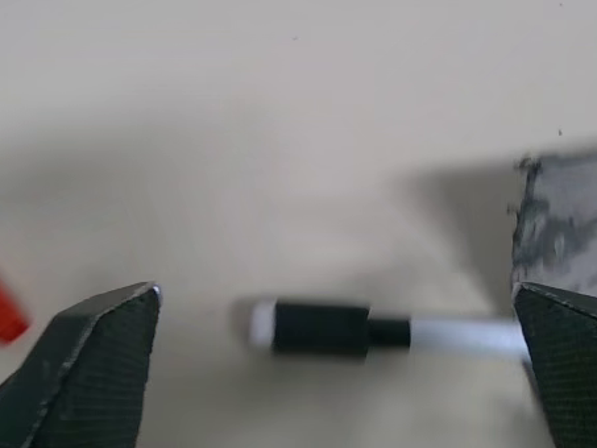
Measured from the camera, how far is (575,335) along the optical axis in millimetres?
80

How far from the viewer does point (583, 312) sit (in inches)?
3.10

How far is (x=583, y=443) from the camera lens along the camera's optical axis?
3.03 inches

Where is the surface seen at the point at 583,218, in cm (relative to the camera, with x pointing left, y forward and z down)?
(-8.4, 15.3, -0.2)

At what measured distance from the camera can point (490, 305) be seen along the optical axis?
0.147 meters

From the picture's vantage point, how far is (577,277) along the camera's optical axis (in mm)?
145

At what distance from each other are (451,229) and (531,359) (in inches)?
2.64

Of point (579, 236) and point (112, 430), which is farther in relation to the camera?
point (579, 236)

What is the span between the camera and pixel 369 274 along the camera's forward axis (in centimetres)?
15.2

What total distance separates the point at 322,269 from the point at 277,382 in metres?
0.036

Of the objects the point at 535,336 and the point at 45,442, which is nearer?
the point at 45,442

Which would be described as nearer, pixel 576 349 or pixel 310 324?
pixel 576 349

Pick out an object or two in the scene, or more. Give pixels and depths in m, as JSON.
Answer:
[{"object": "marker", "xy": [396, 332], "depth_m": 0.138}]

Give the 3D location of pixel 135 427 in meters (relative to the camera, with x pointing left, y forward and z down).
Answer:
(0.027, 0.083, 0.034)

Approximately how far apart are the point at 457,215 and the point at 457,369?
0.048 meters

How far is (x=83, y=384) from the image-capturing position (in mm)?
65

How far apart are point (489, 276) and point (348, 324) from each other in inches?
1.81

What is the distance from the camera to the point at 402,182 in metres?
0.166
